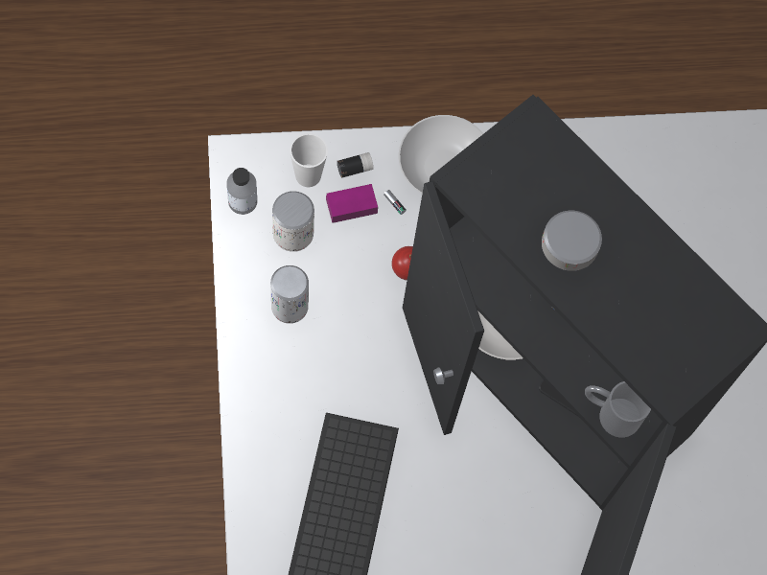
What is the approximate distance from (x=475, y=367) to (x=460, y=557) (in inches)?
13.26

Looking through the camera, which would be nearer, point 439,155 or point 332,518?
point 332,518

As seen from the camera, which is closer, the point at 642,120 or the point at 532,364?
the point at 532,364

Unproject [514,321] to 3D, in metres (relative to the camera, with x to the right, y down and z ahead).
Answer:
(0.212, 0.055, 2.663)

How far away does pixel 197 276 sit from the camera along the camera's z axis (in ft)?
12.708

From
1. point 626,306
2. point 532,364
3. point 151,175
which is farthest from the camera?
point 151,175

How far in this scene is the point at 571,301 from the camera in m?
2.399

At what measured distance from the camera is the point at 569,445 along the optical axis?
2.865 metres

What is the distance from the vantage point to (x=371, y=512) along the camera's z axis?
9.190 feet

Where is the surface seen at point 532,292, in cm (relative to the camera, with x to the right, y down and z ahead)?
(24.3, 0.9, 268.3)

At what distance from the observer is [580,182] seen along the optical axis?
2469 mm

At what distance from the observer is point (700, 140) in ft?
10.199

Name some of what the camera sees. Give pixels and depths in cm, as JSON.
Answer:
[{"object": "can", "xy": [292, 220], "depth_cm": 288.7}, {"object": "cup", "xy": [308, 158], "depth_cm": 302.6}]

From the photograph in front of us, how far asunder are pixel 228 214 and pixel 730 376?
3.342 ft

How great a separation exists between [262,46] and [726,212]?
1.479 meters

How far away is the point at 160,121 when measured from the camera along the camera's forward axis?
13.171ft

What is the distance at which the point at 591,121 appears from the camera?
311.2 cm

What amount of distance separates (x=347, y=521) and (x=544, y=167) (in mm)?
726
